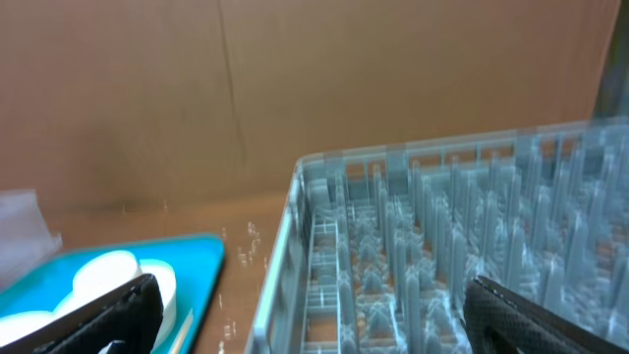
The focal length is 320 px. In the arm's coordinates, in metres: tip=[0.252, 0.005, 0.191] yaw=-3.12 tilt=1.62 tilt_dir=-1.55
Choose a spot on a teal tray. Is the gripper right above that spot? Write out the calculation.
Teal tray: pixel (193, 252)
Spot straight below the gripper: below the image
Offset right in the image ≈ -0.213 m
Offset up in the image ≈ 0.327 m
Image right, in the arm's axes = (cos(yaw), sin(yaw)) = (cos(-3.12), sin(-3.12)) = (-1.000, -0.022)
Image up, in the arm's axes = (-sin(yaw), cos(yaw)) = (0.022, -1.000)
Move = offset right * image right + offset up * image up = -0.213 * (-1.000, -0.022) + 0.327 * (0.022, -1.000) = (0.220, -0.322) m
Goal = tip + move = (0.252, 0.005) + (0.220, -0.322) = (0.472, -0.317) m
Length of the move = sqrt(0.220^2 + (-0.322)^2) = 0.390 m
Lined up (within 0.02 m)? 0.390 >= 0.02, so no
